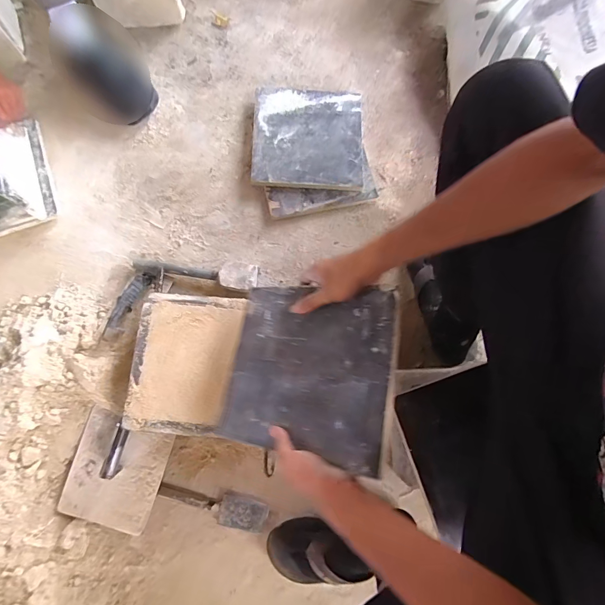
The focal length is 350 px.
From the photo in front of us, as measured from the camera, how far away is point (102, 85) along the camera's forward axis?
2.589 feet

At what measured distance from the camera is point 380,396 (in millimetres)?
426

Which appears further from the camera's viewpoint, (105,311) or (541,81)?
(105,311)

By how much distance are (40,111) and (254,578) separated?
1.082 m

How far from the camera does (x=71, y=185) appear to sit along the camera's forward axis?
76.0cm

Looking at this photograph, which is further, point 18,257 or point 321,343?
point 18,257

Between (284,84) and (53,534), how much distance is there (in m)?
1.044

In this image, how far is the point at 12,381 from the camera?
61.7 cm

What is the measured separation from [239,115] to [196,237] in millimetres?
311

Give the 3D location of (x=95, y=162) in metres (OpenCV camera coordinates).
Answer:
(-0.462, -0.311, 0.772)

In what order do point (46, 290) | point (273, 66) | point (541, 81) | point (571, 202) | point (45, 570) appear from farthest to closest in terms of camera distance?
point (273, 66), point (46, 290), point (45, 570), point (541, 81), point (571, 202)

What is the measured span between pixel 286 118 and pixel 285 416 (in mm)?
660

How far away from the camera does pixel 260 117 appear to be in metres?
0.798

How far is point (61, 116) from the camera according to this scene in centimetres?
79.9

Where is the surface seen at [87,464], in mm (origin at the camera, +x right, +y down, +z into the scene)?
(-404, 305, 646)

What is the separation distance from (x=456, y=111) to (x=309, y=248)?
0.397 meters

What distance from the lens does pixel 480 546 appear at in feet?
1.390

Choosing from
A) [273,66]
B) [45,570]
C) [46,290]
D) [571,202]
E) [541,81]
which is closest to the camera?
[571,202]

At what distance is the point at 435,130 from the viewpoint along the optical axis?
853 mm

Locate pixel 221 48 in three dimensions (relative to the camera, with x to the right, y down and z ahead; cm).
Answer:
(-19.7, -61.0, 85.0)

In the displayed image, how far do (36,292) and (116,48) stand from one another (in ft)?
1.819

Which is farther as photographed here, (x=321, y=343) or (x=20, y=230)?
(x=20, y=230)

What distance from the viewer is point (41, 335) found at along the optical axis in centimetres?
66.6
